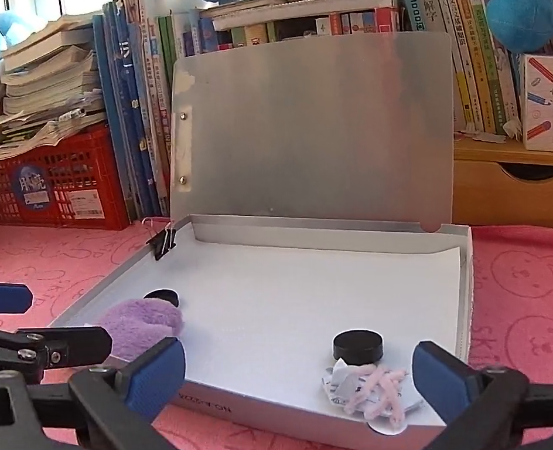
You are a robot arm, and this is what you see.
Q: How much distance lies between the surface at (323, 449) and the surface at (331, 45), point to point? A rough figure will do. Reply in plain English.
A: The direct distance between the surface at (323, 449) and the surface at (331, 45) works out to 36 cm.
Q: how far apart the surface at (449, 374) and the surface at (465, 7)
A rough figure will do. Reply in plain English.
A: In the real scene, the surface at (449, 374) and the surface at (465, 7) are separated by 43 cm, point to point.
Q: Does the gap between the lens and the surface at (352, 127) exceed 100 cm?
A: no
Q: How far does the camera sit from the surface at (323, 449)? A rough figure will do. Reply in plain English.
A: Along the camera's viewing axis, the surface at (323, 449) is 22 cm out.
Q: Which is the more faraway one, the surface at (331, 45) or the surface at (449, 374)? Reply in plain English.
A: Comparing the surface at (449, 374) and the surface at (331, 45), the more distant object is the surface at (331, 45).
